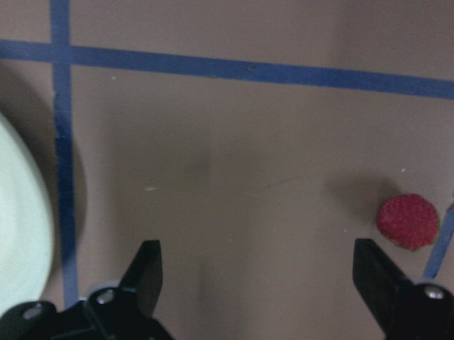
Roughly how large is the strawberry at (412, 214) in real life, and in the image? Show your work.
Physical span ≈ 2.9 cm
Edges: (394, 242), (424, 199)
Span in the image = √((424 - 394)² + (242 - 199)²) = 52 px
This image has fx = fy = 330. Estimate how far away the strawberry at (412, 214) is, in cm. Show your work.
Depth = focal length · physical span / span in the image = 330 · 2.9 / 52 = 18.4 cm
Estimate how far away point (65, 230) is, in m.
0.203
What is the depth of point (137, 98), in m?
0.179
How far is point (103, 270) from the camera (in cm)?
21.4
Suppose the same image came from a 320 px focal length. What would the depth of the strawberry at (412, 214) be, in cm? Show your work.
Depth = focal length · physical span / span in the image = 320 · 2.9 / 52 = 17.8 cm
